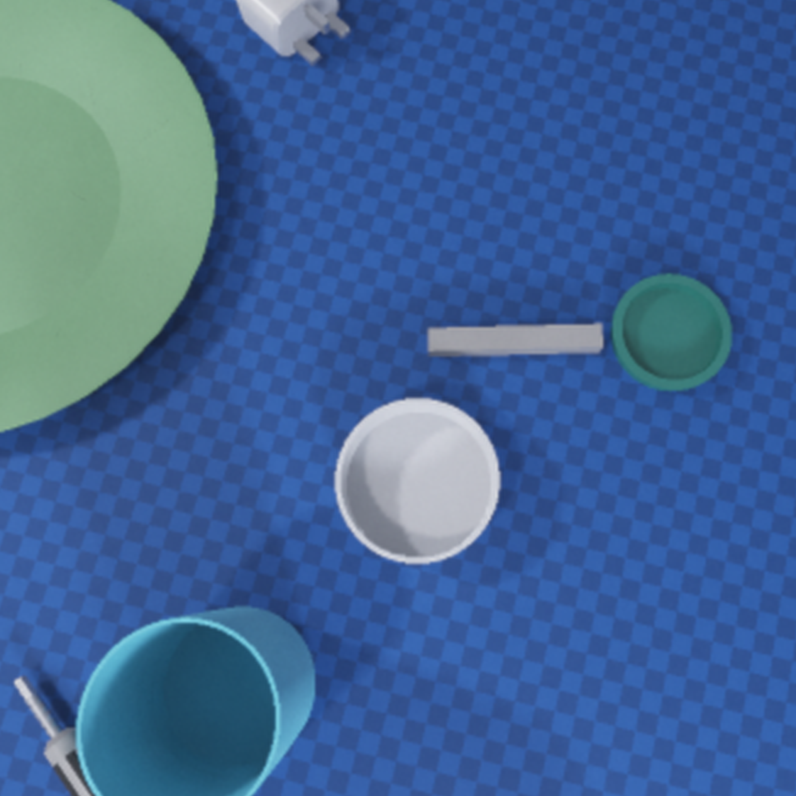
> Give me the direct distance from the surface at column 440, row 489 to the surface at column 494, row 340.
Approximately 3.0in
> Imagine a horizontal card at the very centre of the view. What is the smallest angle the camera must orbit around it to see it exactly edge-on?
Approximately 79 degrees
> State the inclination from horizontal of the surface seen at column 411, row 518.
Approximately 0 degrees
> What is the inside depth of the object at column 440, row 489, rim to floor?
Approximately 0.8in
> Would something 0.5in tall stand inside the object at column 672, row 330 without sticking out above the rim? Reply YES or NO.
NO
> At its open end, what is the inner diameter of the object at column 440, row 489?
Approximately 2.8in
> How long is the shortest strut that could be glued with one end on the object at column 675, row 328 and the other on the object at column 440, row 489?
Approximately 3.1in
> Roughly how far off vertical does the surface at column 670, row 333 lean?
Approximately 90 degrees
